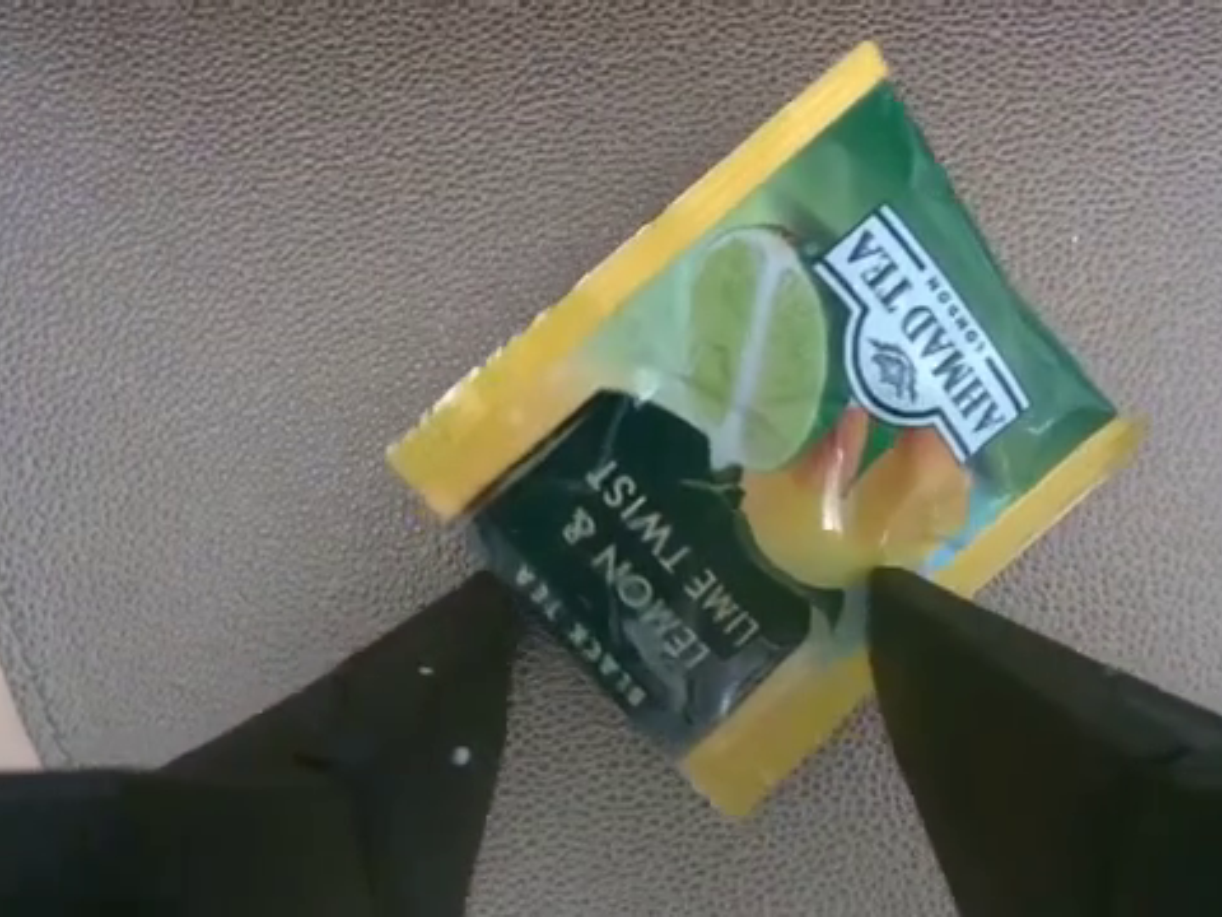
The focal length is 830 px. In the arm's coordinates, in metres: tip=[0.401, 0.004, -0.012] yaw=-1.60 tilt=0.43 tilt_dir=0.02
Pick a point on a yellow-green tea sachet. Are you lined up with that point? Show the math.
Yellow-green tea sachet: pixel (790, 411)
Going straight down, the gripper lands at: (701, 604)
Gap right in the picture ≈ 0.010 m
Gap up in the picture ≈ 0.024 m
Picture right, in the arm's axes = (cos(yaw), sin(yaw)) = (cos(-1.60), sin(-1.60)) = (-0.029, -1.000)
Picture up, in the arm's axes = (-sin(yaw), cos(yaw)) = (1.000, -0.029)
Move = gap right · picture right + gap up · picture up = 0.010 · (-0.029, -1.000) + 0.024 · (1.000, -0.029) = (0.024, -0.011) m
New position = tip + move = (0.401, 0.004) + (0.024, -0.011) = (0.425, -0.007) m
Distance to move = √(0.024² + (-0.011)²) = 0.026 m
Lined up (within 0.02 m)? 0.026 ≥ 0.02, so no
